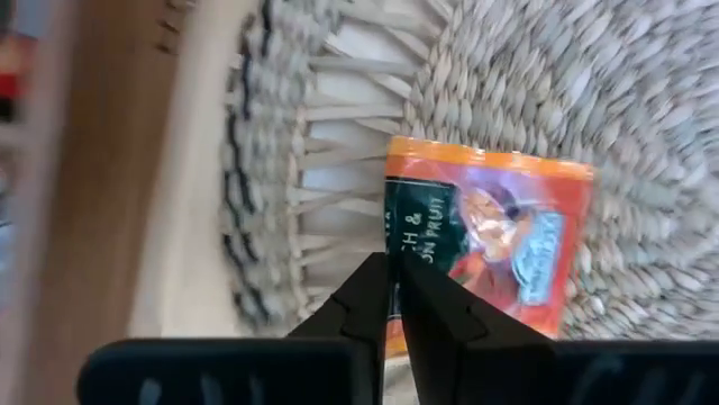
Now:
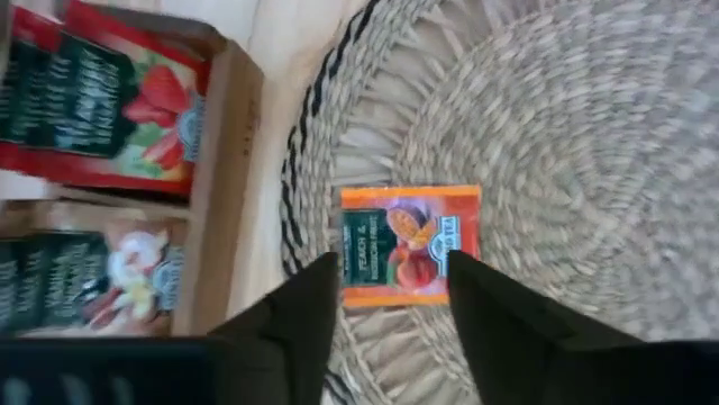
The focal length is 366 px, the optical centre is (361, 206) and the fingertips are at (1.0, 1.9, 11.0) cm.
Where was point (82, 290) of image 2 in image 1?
out of view
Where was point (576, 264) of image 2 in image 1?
[677, 273]
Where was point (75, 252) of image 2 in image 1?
out of view
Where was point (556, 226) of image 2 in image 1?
[655, 212]
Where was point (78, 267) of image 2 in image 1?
out of view
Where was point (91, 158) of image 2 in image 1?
out of view
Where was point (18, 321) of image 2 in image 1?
out of view
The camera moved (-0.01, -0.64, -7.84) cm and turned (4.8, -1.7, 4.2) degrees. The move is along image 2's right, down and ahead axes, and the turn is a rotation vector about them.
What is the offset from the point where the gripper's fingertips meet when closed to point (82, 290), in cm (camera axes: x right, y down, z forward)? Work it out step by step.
In image 1: out of view, so can't triangulate
Estimated depth ≈ 15.7 cm
Right of the camera ≈ -12.2 cm
Down from the camera ≈ 3.7 cm
Offset = (right, down, depth) − fingertips = (-12.2, 3.7, 15.7) − (1.0, 1.9, 11.0) = (-13.2, 1.8, 4.7) cm
Is that point where the fingertips would close? no
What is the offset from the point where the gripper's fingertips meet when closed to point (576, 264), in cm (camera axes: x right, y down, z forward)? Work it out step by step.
In image 1: (677, 273)
Lens distortion: small
Without the rotation = (677, 273) rotated by (-4.8, 1.7, -4.2) degrees = (707, 283)
Disparity in x = 707 − 576 = 131 px
Pixels from centre = 707 − 361 = 346 px
Depth = (focal length × move right − pixels from centre × move ahead) ÷ disparity = (366 × (-0.01) − 346 × (-7.84)) ÷ 131 = (-3.66 − (-2712.64)) ÷ 131 = 2708.98 ÷ 131 = 20.7 cm
Right of the camera ≈ 12.3 cm
Down from the camera ≈ 3.4 cm
Offset = (right, down, depth) − fingertips = (12.3, 3.4, 20.7) − (1.0, 1.9, 11.0) = (11.3, 1.5, 9.7) cm
Is that point where the fingertips would close? no
